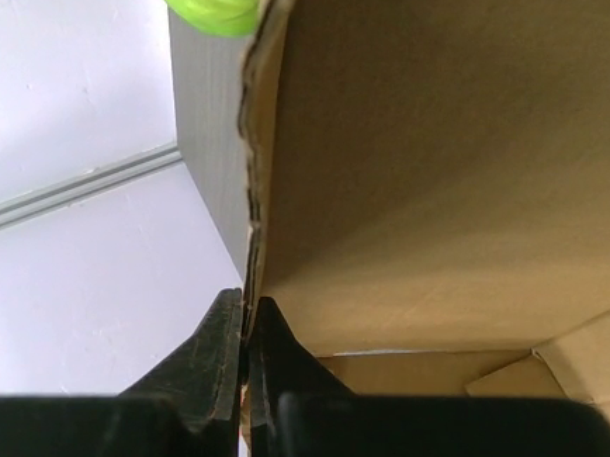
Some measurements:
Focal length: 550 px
How much distance separates the camera from the surface at <176, 132>? -> about 89.5 centimeters
please estimate depth for the surface at <347, 90> -> about 10.0 centimeters
Which is farther away in this picture, the surface at <499, 85> or the surface at <108, 89>? -> the surface at <108, 89>
What's the distance from my viewpoint to the surface at <457, 295>? -> about 18.9 centimeters
From where this photo was taken, how far away is the surface at <463, 166>? -> about 12.6 centimeters
Estimate how far from the lens the surface at <331, 428> is. -> about 3.3 centimeters
